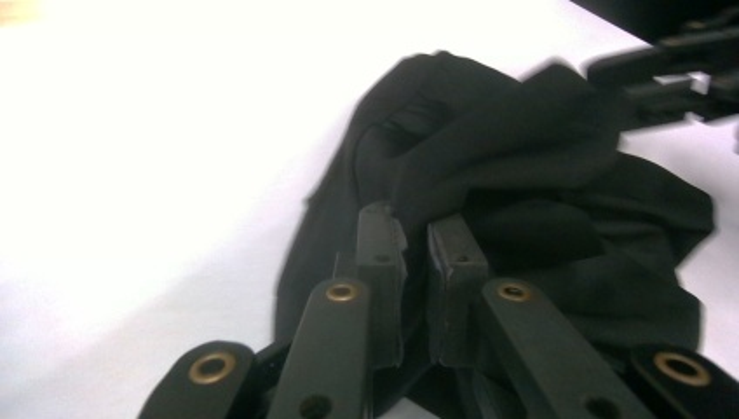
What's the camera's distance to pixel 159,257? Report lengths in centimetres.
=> Around 16.8 centimetres
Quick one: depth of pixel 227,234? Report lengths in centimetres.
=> Around 18.1 centimetres
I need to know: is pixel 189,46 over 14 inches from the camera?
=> No
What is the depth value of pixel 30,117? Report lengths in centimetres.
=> Around 20.1 centimetres
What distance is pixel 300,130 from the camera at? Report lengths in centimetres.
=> Around 23.5 centimetres
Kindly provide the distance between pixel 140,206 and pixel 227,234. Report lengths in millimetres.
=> Around 44 millimetres
